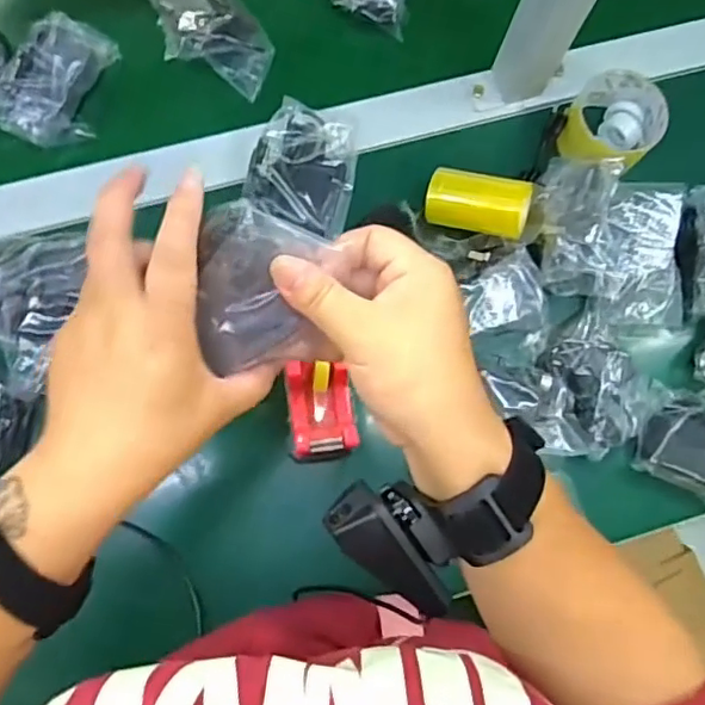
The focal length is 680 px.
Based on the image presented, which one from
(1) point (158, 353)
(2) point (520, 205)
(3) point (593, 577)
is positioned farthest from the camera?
(2) point (520, 205)

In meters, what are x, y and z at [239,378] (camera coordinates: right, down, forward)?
(-0.055, 0.012, 0.328)

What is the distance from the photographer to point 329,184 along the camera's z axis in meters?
0.59

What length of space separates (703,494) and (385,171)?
393 millimetres

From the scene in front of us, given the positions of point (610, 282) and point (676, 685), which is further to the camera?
point (610, 282)

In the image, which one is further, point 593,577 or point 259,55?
point 259,55

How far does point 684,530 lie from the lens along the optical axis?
1033mm

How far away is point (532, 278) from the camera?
0.58 metres

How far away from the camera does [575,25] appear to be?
55.7 cm

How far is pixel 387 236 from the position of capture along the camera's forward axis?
1.002ft

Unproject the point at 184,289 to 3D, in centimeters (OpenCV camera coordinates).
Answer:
(-7.2, -2.7, 28.9)

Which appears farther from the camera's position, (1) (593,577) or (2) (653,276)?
(2) (653,276)

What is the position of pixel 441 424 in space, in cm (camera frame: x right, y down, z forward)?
(3.7, 3.0, 28.3)

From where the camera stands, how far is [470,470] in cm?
28.5

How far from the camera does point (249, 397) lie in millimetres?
334

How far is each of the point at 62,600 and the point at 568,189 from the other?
49.7cm

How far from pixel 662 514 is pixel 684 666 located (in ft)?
1.04

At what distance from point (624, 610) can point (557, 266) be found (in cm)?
32.4

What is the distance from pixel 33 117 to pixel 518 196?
1.423ft

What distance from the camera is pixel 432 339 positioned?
11.44 inches

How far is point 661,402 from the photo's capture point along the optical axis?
1.922 feet

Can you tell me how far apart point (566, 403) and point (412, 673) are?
361 mm

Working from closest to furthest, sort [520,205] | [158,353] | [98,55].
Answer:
[158,353] < [520,205] < [98,55]
